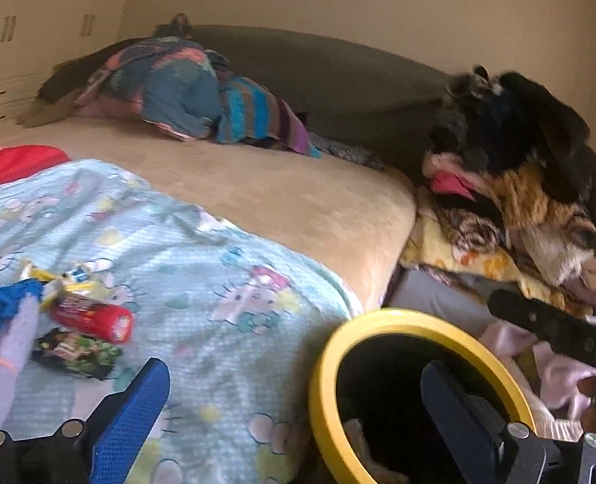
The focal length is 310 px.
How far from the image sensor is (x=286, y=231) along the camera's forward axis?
0.545 m

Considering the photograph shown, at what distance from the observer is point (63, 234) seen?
32.9cm

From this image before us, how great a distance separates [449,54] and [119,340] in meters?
1.864

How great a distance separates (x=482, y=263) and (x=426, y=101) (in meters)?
0.861

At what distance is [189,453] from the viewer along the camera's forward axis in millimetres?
169

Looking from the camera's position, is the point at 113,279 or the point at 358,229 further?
the point at 358,229

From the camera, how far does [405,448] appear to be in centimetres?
37.9

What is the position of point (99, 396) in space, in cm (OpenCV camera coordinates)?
(-15.2, 11.2, 17.9)

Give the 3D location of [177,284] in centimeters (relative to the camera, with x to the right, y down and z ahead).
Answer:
(-13.3, 4.5, 32.4)

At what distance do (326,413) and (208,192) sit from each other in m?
0.531

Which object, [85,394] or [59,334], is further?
[59,334]

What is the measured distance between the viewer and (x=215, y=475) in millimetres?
162

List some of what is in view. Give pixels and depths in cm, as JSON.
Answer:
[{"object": "pale blue cartoon-print blanket", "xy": [207, 298], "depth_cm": 31.9}, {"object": "round yellow-rimmed black bin", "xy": [416, 425], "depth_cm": 38.0}]

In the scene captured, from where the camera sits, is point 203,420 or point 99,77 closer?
point 203,420

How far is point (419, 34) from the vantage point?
1.366 m

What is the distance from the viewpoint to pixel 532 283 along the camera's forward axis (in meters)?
0.813

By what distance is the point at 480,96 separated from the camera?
2.933 feet

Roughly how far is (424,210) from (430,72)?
873 millimetres
